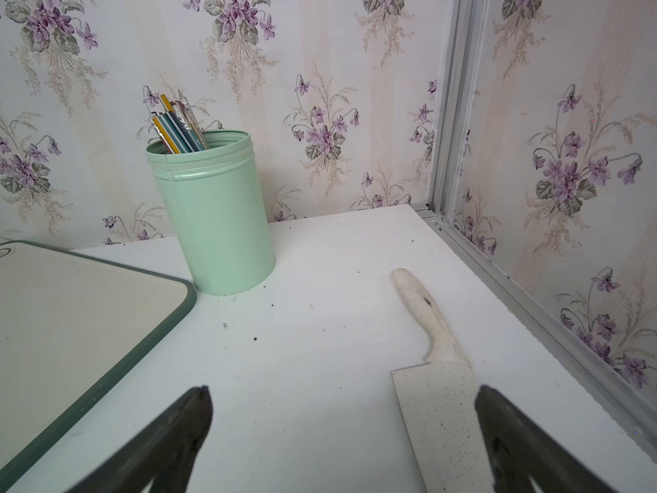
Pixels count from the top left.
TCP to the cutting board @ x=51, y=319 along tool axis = 17.2cm
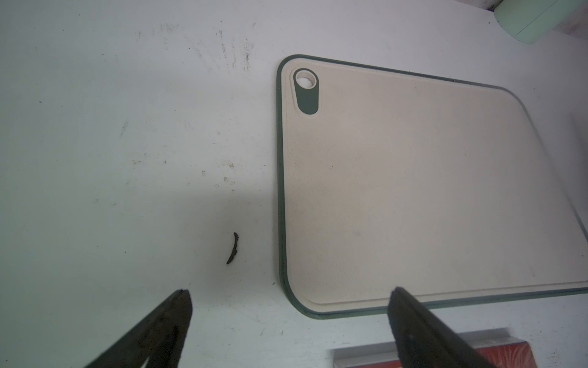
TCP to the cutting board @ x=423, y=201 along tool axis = 13.9cm
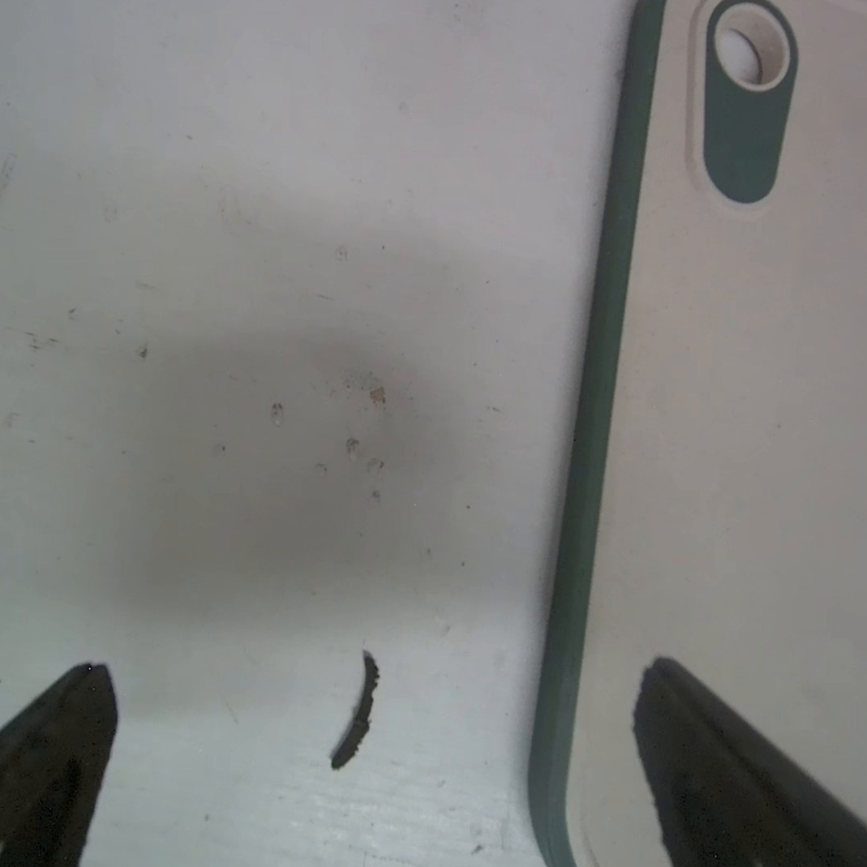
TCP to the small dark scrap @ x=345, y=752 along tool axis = 2.0cm
